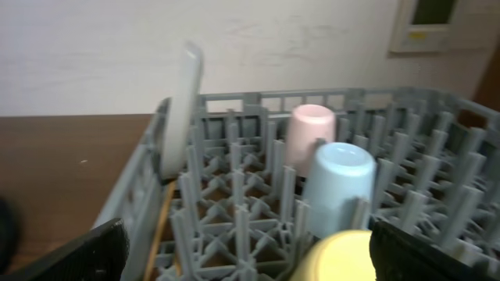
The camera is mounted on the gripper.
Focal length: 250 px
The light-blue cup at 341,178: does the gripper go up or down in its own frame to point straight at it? down
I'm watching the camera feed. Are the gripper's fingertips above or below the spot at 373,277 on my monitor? above
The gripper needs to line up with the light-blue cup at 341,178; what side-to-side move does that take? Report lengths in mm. 84 to the right
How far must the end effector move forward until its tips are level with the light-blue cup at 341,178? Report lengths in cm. 12
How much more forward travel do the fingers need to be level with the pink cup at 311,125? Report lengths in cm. 23
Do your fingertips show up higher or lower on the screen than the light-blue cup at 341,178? lower
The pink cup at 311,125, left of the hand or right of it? right
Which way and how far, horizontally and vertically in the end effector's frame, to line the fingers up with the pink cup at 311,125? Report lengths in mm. 79 to the right and 47 down
